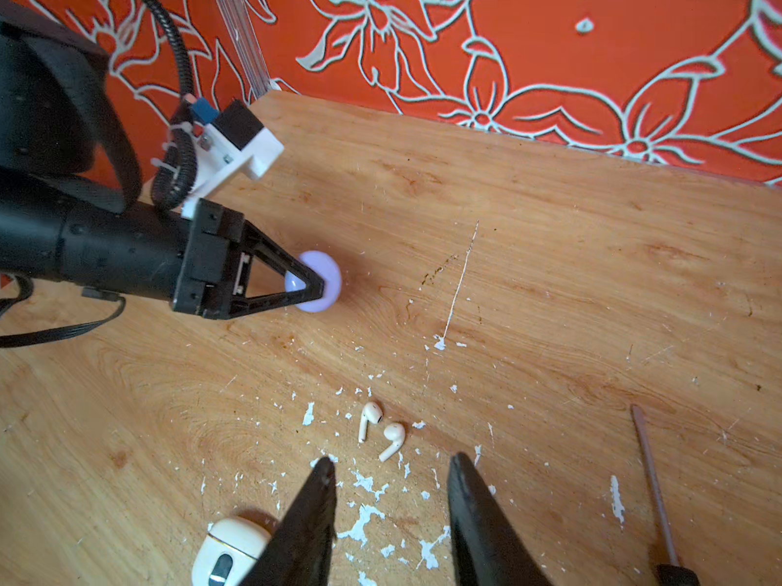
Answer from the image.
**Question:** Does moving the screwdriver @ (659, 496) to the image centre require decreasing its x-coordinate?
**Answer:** yes

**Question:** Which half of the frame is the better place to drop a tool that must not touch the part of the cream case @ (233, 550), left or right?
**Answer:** right

